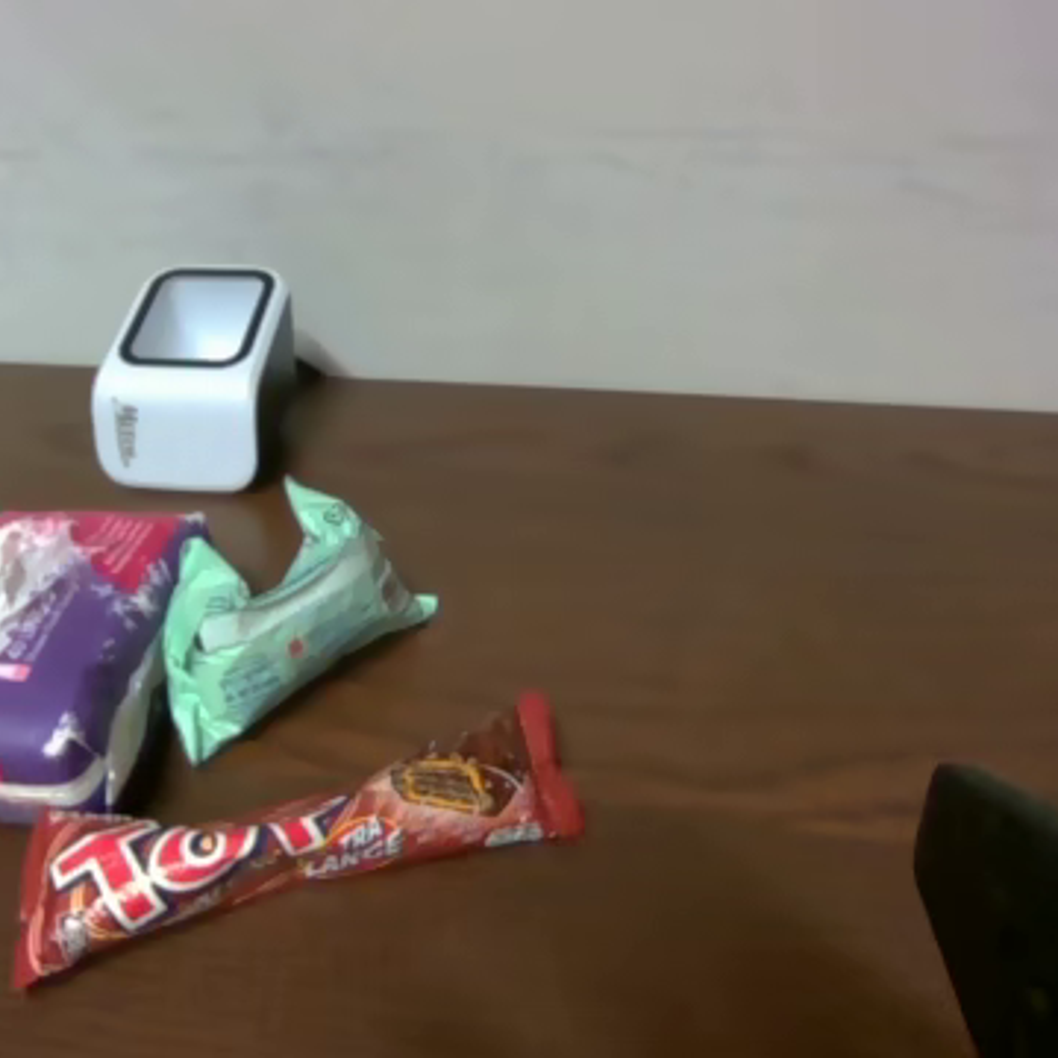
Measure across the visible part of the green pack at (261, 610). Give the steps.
True span ≈ 9.1 cm
Endpoints: (164, 672), (378, 537)
Span in pixels = √((378 − 164)² + (672 − 537)²) = 253 px
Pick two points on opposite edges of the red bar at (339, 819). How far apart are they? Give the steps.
True span ≈ 16.8 cm
Endpoints: (21, 907), (557, 759)
Span in pixels = √((557 − 21)² + (907 − 759)²) = 556 px
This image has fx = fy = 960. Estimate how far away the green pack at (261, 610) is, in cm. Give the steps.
Depth = focal length × true span / span in pixels = 960 × 9.1 / 253 = 34.5 cm
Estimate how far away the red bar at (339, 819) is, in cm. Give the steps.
Depth = focal length × true span / span in pixels = 960 × 16.8 / 556 = 29.0 cm
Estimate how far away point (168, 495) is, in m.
0.50
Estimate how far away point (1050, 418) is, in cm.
54.5
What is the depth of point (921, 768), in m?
0.32
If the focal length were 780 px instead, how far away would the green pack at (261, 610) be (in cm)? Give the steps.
Depth = focal length × true span / span in pixels = 780 × 9.1 / 253 = 28.1 cm
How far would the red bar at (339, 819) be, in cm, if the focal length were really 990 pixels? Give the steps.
Depth = focal length × true span / span in pixels = 990 × 16.8 / 556 = 29.9 cm
